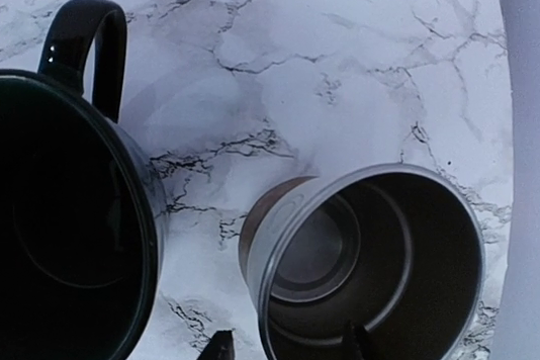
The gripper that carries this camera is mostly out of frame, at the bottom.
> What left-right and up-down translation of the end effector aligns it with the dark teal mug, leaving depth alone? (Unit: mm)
Left by 102 millimeters and up by 4 millimeters
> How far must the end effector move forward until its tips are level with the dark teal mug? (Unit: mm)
Approximately 55 millimeters
